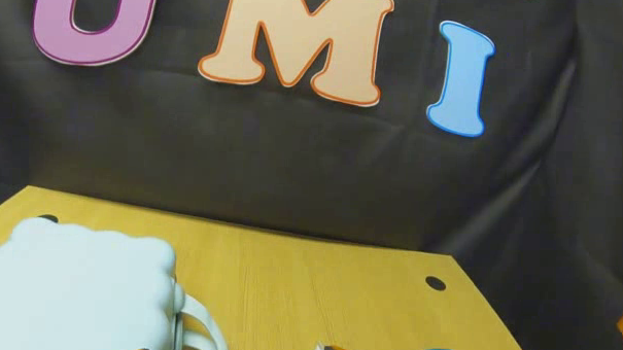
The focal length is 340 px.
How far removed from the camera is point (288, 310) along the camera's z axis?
49.2 centimetres

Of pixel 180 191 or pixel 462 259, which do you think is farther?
pixel 462 259

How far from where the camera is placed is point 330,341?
44.8 centimetres

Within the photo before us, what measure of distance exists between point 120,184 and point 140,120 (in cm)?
17.4

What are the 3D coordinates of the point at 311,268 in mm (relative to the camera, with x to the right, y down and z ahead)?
(4, 209, 635)

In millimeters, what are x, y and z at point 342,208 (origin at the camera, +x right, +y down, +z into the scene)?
(69, 82, 721)

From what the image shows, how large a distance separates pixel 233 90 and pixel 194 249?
1.143 ft

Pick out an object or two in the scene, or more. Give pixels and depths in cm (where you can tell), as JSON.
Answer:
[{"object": "wooden table", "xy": [264, 281], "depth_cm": 55.0}, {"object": "pale blue suitcase", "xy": [53, 312]}]

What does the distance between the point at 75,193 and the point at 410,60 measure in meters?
0.799

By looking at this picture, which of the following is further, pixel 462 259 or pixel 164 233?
pixel 462 259

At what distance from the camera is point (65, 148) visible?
0.555 metres

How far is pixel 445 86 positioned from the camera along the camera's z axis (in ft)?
2.129

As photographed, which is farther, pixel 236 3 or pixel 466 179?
pixel 466 179

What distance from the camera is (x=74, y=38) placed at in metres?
0.452

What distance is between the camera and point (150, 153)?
1.955 ft

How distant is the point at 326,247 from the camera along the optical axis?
2.403ft

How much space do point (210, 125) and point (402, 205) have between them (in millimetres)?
460

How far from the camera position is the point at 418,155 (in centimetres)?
69.8
